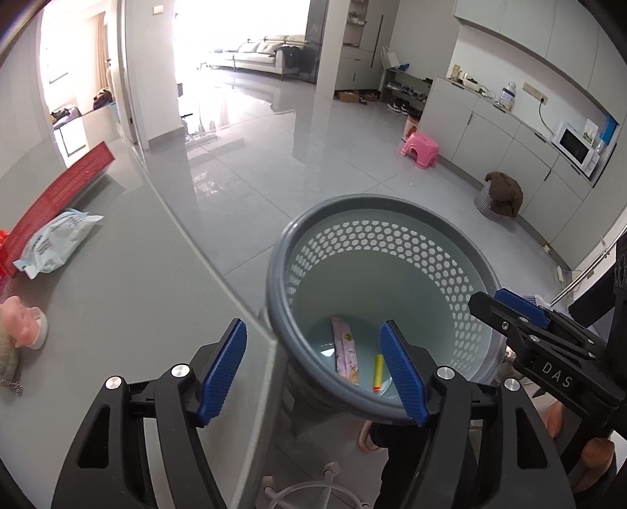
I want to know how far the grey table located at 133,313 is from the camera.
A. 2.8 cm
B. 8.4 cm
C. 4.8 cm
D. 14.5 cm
D
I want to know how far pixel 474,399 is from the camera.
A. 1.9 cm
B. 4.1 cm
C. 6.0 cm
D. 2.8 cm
C
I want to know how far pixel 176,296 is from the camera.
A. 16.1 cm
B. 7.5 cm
A
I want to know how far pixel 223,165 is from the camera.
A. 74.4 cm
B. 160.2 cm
B
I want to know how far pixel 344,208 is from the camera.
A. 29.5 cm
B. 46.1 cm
A
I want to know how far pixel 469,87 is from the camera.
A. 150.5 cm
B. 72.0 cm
A
